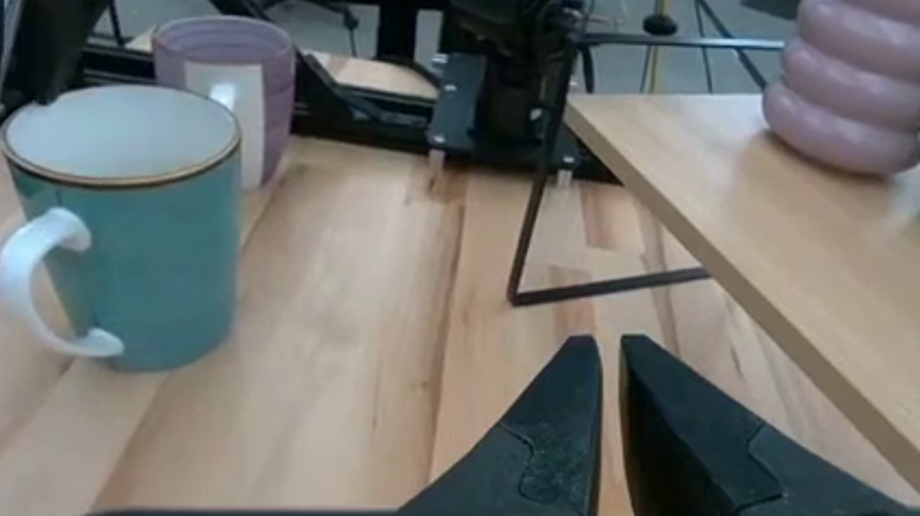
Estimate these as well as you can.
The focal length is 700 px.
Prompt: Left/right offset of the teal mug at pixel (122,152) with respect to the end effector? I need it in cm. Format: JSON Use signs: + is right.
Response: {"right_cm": -20.4}

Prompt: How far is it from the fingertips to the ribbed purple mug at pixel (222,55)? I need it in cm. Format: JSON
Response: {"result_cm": 44.4}

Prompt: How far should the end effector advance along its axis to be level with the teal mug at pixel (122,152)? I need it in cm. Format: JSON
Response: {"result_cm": 21.6}

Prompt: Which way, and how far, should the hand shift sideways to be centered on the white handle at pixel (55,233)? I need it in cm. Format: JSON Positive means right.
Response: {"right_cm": -21.0}

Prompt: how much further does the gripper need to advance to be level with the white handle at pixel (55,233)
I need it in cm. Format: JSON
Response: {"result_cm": 16.9}

